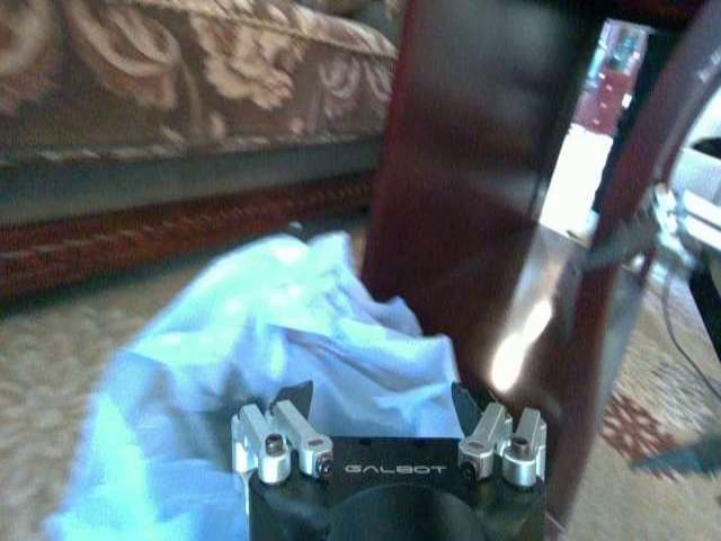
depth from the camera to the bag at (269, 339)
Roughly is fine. Roughly 33 centimeters.
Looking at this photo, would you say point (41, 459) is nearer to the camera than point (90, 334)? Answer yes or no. Yes.
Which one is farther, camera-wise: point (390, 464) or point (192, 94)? Point (192, 94).
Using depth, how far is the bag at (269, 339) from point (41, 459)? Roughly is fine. Roughly 41 centimeters.
